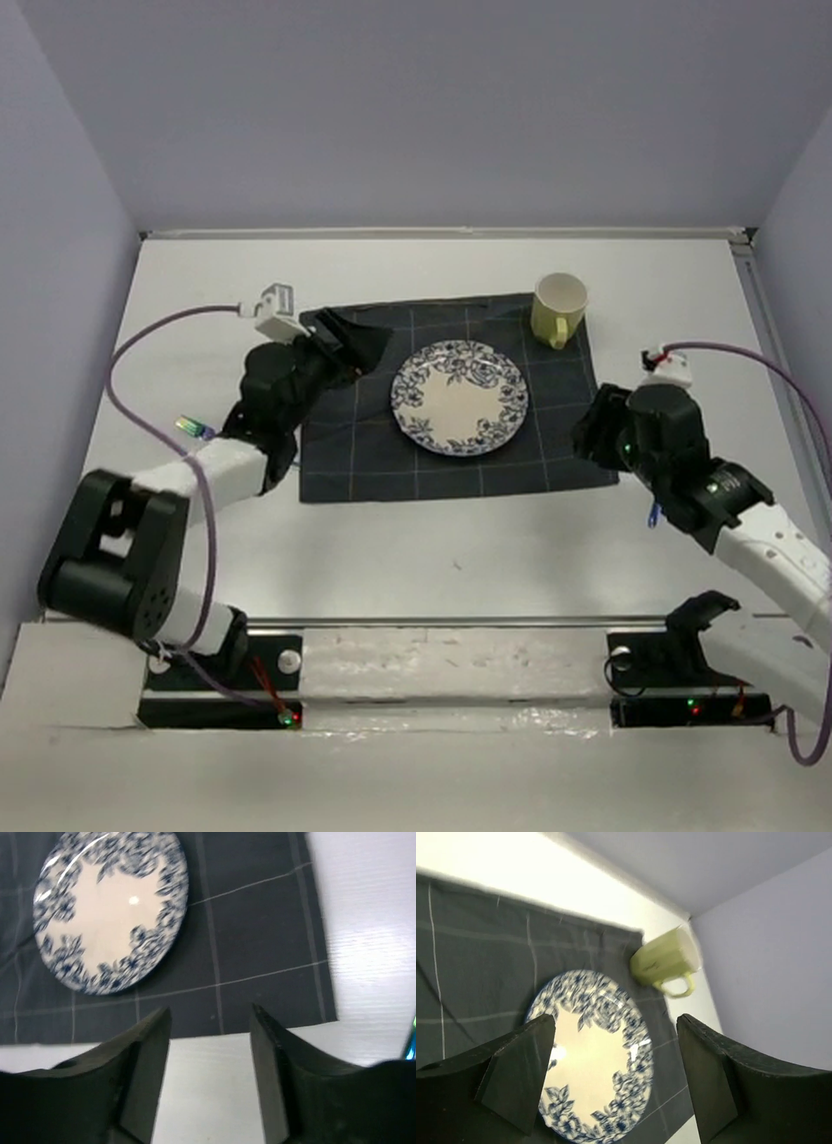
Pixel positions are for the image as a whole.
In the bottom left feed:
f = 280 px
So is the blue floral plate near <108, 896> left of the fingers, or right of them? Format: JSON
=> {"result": "left"}
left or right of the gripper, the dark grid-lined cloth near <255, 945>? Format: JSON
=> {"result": "right"}
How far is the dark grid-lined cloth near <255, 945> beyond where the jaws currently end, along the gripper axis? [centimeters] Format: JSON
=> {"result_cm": 11.6}
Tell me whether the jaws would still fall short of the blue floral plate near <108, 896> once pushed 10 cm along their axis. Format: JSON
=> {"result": true}
